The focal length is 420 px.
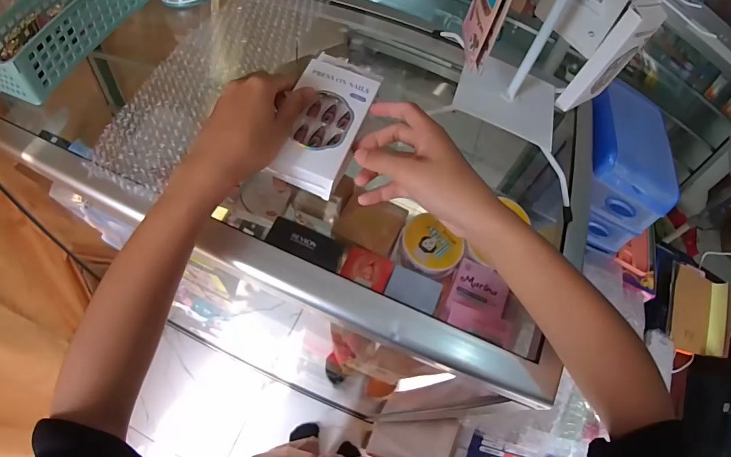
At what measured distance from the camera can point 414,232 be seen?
531mm

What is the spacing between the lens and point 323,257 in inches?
20.00

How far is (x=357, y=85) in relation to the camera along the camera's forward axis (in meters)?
0.366

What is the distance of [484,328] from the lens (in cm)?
44.4

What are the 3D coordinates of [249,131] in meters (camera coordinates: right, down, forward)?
(-0.082, -0.071, 0.285)

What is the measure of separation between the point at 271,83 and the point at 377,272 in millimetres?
274

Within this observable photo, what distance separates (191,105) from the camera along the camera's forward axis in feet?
1.227

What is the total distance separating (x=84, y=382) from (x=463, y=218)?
28.6 cm

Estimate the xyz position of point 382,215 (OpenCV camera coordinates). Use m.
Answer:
(0.023, -0.017, 0.556)

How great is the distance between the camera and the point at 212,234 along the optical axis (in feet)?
1.098

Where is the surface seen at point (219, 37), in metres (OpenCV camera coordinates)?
(-0.164, -0.226, 0.425)

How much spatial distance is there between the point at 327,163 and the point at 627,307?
512 mm

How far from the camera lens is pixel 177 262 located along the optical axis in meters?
0.258

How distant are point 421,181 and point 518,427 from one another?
339 millimetres

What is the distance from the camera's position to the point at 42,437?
0.191m

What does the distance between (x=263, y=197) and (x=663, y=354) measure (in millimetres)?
677

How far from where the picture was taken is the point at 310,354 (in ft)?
4.217
